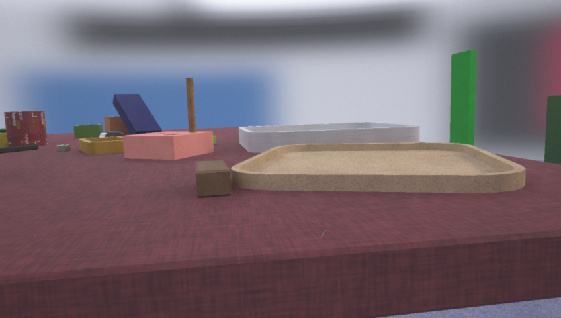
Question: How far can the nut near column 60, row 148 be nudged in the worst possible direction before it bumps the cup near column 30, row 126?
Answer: 13.3 cm

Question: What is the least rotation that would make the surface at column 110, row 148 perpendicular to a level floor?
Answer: 0 degrees

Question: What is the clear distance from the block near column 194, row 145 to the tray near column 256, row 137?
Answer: 4.2 cm

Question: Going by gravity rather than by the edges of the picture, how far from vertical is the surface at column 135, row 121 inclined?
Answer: 55 degrees

